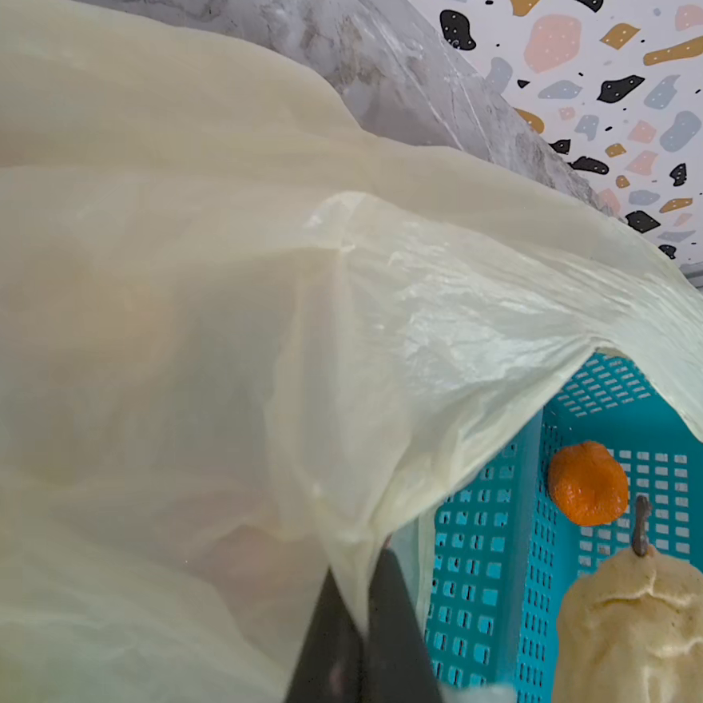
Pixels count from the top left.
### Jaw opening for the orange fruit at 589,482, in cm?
about 5.7 cm

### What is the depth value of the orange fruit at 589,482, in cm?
about 41.3 cm

